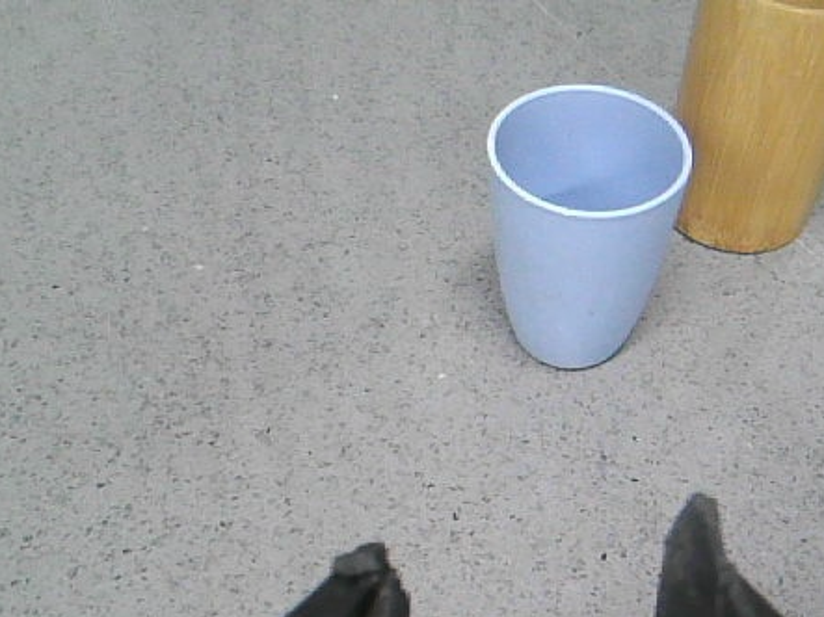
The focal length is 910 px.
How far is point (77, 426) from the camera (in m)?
0.39
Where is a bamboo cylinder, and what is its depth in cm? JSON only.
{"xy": [776, 69], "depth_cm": 39.0}
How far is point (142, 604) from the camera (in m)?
0.34
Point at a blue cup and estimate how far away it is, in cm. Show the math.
Location: (590, 162)
Opposite edges: (589, 86), (589, 365)
Span in the image = 365 − 86 = 279 px
Actual span ≈ 11.8 cm
Depth = focal length × actual span ÷ span in the image = 910 × 11.8 ÷ 279 = 38.5 cm
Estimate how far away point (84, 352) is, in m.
0.41
